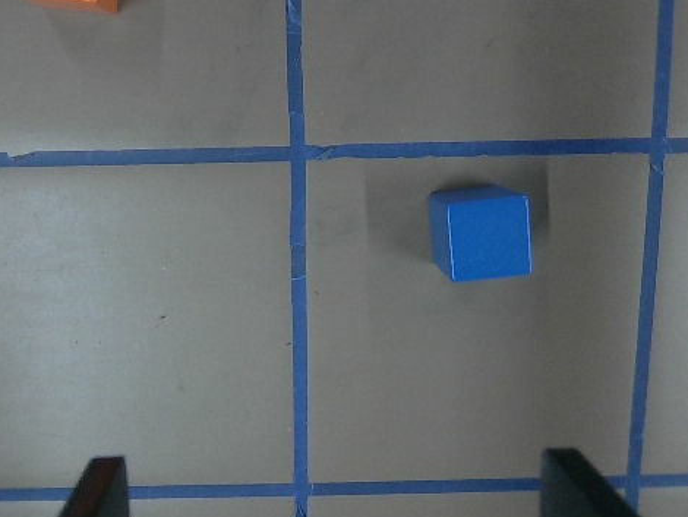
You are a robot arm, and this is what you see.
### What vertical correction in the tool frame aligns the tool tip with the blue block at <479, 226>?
2.9 cm up

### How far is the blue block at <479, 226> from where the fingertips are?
27.0 cm

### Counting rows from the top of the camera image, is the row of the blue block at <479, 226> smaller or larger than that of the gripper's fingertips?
smaller

